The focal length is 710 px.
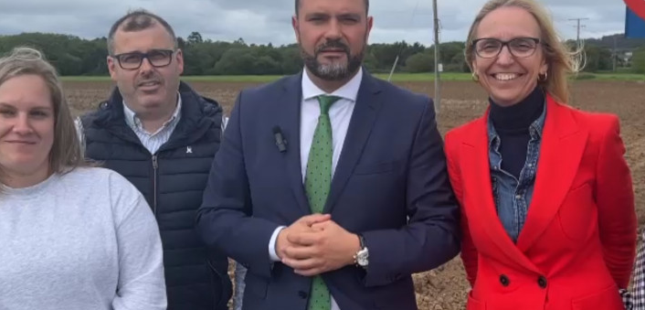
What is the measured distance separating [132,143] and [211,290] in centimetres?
73

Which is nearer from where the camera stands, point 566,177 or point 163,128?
point 566,177

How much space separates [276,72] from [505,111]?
62.4m

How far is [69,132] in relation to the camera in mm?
2574

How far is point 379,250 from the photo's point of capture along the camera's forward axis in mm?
2514

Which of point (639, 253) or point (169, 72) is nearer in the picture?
point (639, 253)

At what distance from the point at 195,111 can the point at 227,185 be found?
57 centimetres

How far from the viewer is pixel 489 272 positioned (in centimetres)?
260

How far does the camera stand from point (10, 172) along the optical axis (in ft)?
8.03

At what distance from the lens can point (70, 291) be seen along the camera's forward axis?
237cm

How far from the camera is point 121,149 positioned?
10.2 ft

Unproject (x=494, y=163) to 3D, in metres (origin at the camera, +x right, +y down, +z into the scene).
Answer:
(0.63, 0.03, 2.57)

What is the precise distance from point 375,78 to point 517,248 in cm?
90

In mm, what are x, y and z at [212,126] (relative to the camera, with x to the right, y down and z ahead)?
(-495, -128, 3225)

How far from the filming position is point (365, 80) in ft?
9.31

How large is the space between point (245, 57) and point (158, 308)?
6275cm

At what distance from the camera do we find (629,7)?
3.61 metres

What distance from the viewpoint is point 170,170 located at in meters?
3.08

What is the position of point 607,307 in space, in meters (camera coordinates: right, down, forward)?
(0.99, 0.53, 2.44)

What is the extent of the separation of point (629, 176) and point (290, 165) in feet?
4.12

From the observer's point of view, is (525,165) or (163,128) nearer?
(525,165)
